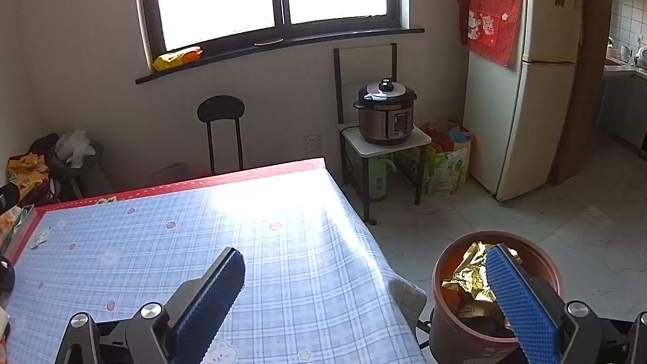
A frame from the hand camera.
The pressure cooker has a width of 0.27 m.
The fridge located at (516,105) and the pressure cooker located at (384,103) are 0.68 m apart.
Of the brown trash bin and the pressure cooker, the one in front from the camera's view is the brown trash bin.
